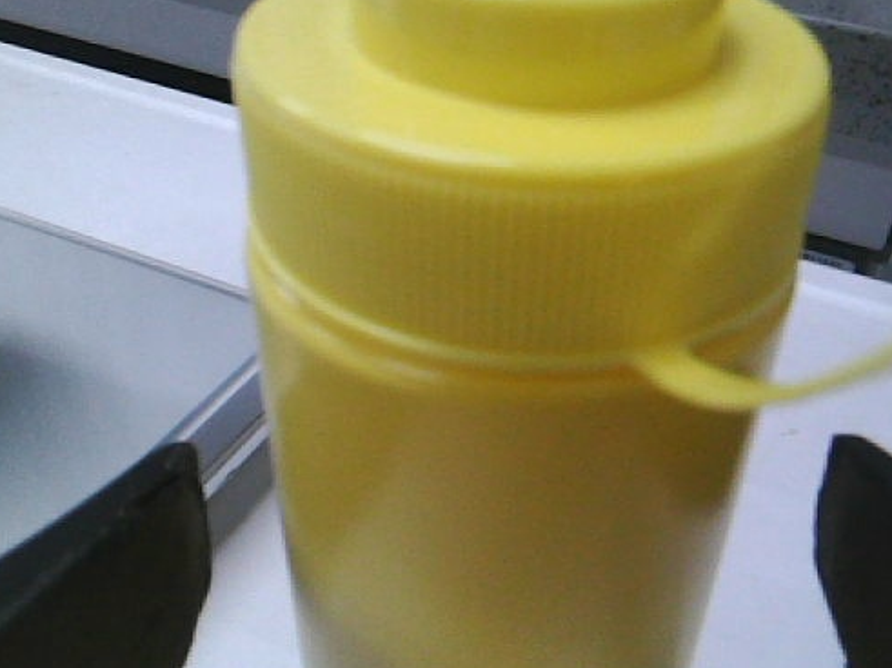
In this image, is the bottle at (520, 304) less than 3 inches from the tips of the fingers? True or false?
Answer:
True.
